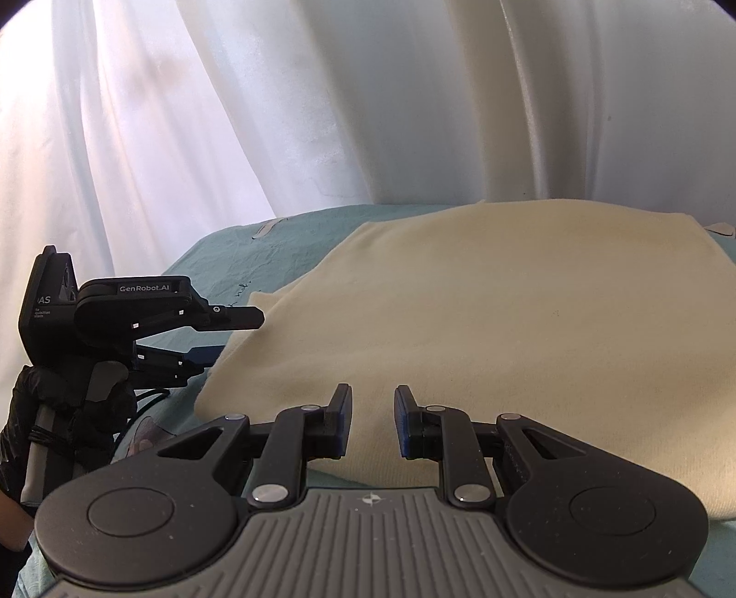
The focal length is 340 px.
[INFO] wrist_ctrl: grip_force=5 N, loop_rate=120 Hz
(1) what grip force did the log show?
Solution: 5 N
(2) I need to know if the white curtain at (x=368, y=115) is closer than 0.2 metres to the camera. Reply YES or NO.
Solution: NO
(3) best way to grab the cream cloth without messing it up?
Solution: Pinch it lightly at an edge and lift slowly so the fabric doesn't snag or stretch.
(4) Between the white curtain at (x=368, y=115) and the spot at pixel (x=124, y=150), what's the distance? (in metres)
Solution: That's roughly 0.503 metres.
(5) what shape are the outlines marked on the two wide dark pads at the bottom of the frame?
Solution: They're round, looking like flattened ovals from this angle.
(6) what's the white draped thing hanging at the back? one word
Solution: Curtain
